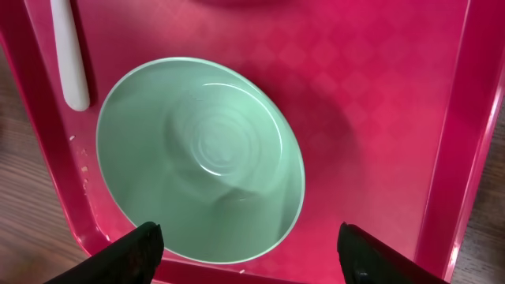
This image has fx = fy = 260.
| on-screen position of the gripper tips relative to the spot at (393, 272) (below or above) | above |
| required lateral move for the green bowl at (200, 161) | left |
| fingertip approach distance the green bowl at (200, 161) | 4 in |
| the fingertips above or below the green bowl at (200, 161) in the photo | below |
